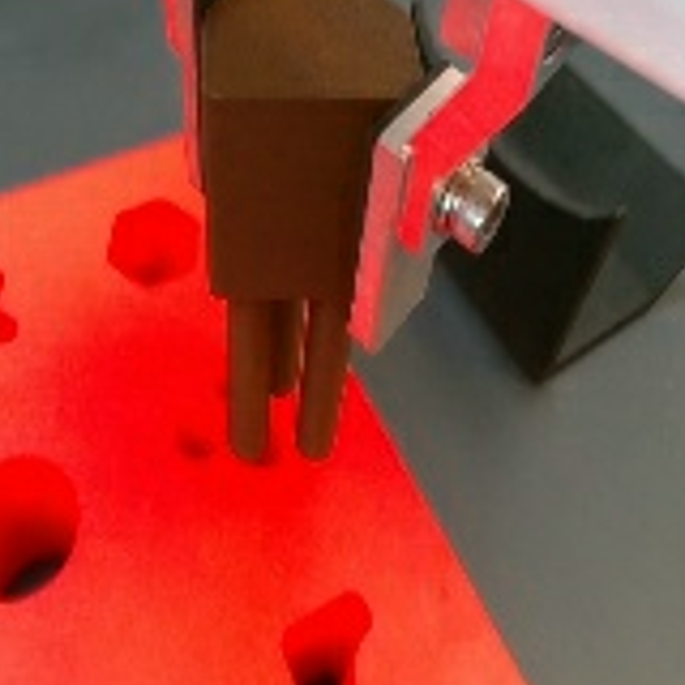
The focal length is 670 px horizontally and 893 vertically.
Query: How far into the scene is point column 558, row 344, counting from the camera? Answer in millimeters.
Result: 290 millimeters
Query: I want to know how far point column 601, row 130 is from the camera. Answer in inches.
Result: 14.0 inches
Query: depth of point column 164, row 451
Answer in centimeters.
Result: 20.0 centimeters
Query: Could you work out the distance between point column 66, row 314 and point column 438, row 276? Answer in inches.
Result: 7.0 inches
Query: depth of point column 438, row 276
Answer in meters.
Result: 0.329 meters
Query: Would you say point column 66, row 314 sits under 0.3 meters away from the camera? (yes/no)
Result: yes
